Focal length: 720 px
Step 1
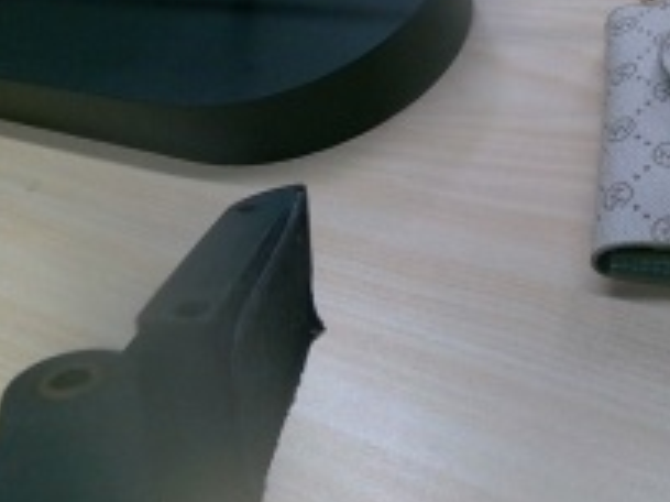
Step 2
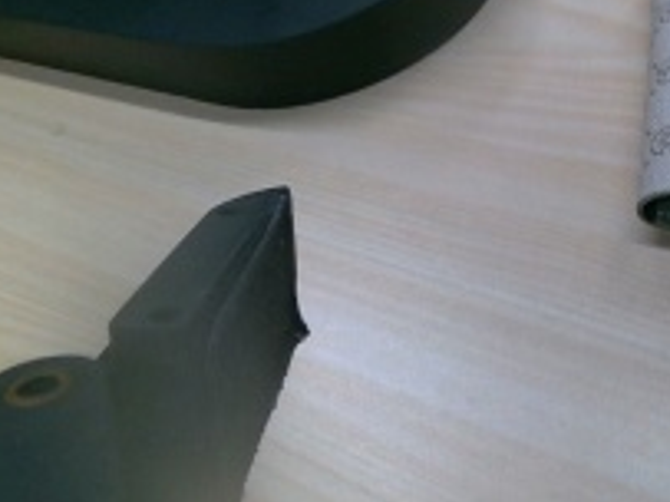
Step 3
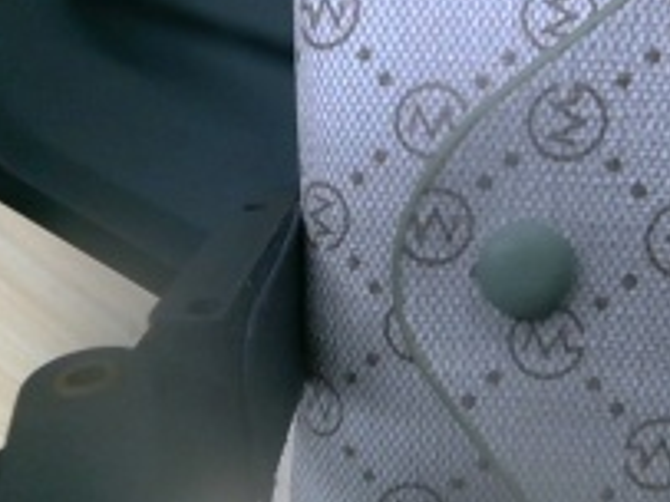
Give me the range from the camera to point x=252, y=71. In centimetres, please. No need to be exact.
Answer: 26 cm.
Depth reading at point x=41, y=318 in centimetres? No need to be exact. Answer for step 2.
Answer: 24 cm.
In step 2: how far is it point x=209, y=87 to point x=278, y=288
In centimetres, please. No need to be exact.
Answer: 17 cm.
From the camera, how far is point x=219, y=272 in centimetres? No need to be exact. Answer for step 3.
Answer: 8 cm.
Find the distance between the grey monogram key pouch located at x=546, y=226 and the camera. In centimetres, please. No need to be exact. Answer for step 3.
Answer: 7 cm.
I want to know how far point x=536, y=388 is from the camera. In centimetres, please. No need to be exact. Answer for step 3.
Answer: 8 cm.
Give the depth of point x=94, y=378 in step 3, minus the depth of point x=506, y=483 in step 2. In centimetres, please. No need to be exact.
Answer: -9 cm.
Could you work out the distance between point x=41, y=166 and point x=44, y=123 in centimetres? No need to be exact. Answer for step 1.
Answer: 2 cm.
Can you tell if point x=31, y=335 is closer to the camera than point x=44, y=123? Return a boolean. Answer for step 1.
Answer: True
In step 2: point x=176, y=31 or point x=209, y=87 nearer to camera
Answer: Point x=209, y=87.
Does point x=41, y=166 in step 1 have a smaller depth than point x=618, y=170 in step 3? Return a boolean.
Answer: False
